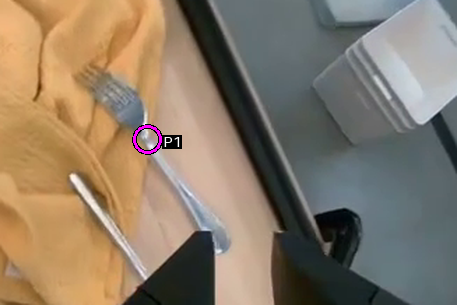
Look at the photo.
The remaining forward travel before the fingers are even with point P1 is 27.0 centimetres.
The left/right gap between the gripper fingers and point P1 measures 5.2 centimetres left.
